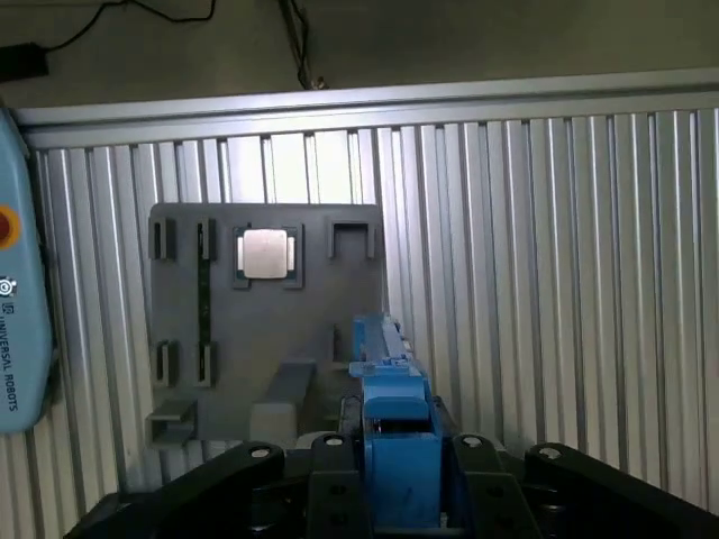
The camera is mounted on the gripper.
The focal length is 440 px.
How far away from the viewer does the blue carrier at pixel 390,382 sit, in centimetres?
12.7 cm.

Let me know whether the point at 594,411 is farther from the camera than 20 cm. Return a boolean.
True

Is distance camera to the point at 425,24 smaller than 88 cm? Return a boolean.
False

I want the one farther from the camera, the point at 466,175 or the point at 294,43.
The point at 294,43.

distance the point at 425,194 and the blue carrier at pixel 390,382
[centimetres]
30.1 cm.

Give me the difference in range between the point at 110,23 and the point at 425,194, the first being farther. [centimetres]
78.3 cm.

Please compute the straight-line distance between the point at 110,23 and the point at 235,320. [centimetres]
121.1 cm.

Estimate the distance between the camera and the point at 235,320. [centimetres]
40.0 cm.

